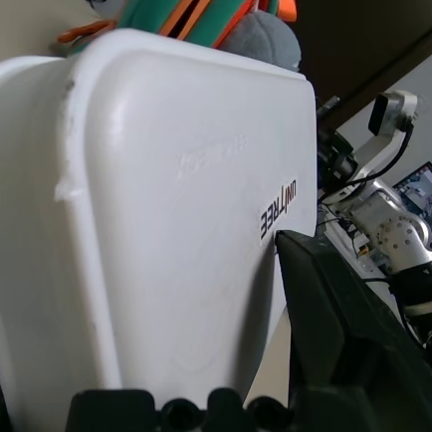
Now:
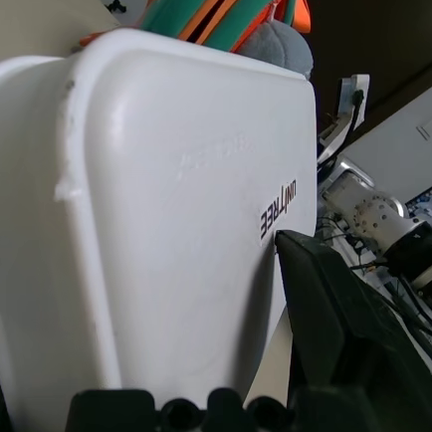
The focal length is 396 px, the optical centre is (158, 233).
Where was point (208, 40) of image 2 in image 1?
[191, 34]
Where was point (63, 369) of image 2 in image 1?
on the gripper
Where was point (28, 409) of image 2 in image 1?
on the gripper
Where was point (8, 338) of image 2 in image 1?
on the gripper
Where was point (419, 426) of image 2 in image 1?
on the gripper
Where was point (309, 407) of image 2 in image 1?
on the gripper
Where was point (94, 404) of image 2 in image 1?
on the gripper
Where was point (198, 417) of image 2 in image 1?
on the gripper
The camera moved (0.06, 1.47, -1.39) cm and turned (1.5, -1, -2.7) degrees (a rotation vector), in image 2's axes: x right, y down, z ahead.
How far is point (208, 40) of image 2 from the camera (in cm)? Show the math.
Same point in image 1: (191, 34)
Lens distortion: small
Without the rotation = (191, 34) rotated by (-1.5, 1, 2.7) degrees = (207, 48)
Disparity in y = 48 - 40 = 8 px, too small to triangulate
Depth ~ 36.6 cm
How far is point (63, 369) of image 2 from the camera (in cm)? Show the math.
Same point in image 1: it moves with the camera, so can't triangulate
Depth ~ 6.7 cm
